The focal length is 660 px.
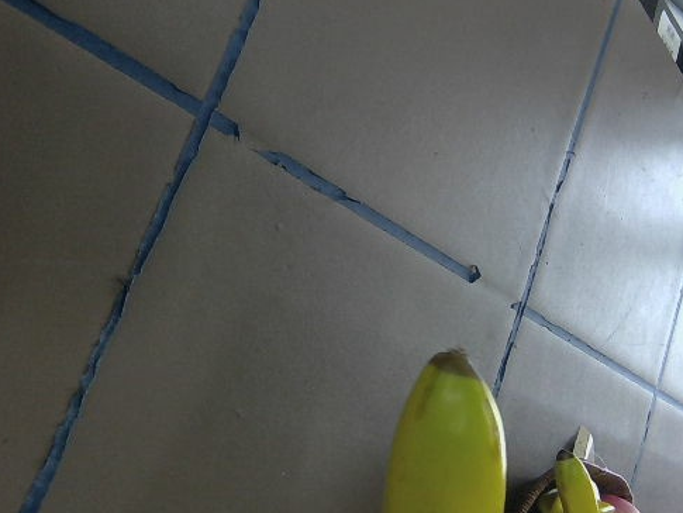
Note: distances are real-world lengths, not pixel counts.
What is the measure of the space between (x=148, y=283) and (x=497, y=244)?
34.7 cm

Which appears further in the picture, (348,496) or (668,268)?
(668,268)

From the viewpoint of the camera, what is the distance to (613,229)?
2.527 feet

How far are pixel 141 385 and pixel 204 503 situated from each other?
9.7 cm

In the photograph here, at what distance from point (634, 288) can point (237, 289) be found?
601 mm

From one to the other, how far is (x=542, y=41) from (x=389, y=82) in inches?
8.67

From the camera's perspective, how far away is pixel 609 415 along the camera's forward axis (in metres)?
0.824

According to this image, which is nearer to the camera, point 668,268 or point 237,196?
point 237,196

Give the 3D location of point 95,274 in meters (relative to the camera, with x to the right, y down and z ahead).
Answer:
(-0.133, 0.009, 0.363)

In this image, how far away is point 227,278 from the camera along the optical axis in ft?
1.375

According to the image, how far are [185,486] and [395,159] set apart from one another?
27.4 cm

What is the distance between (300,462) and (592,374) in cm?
44.3

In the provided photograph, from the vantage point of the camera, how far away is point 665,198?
86.7 centimetres

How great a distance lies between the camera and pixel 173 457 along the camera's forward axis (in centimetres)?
41.0

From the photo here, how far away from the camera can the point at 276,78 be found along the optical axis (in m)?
0.424

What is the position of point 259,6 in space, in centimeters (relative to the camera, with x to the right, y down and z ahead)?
(-5.1, -15.7, 40.9)

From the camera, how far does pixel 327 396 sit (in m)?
0.490

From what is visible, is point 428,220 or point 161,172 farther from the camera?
point 428,220

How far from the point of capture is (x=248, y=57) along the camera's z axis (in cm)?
40.8

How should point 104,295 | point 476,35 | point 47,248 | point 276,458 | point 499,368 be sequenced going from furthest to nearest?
point 499,368
point 476,35
point 276,458
point 104,295
point 47,248

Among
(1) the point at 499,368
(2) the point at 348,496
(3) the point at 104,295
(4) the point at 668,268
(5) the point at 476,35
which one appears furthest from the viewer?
(4) the point at 668,268

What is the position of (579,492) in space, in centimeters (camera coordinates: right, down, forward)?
(22.6, 22.4, 61.9)

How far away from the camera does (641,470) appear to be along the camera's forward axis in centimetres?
91.5
